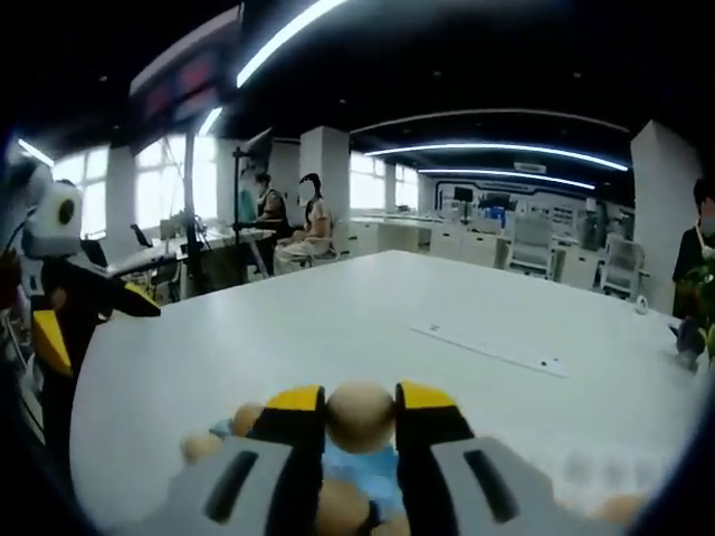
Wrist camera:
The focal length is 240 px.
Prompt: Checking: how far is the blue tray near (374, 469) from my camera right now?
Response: ~0.13 meters

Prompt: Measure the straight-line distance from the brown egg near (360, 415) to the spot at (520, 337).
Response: ~0.37 meters

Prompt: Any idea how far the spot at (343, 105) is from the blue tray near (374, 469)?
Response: ~4.24 meters

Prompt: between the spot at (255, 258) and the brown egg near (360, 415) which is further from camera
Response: the spot at (255, 258)

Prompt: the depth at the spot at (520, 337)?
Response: ~0.33 meters

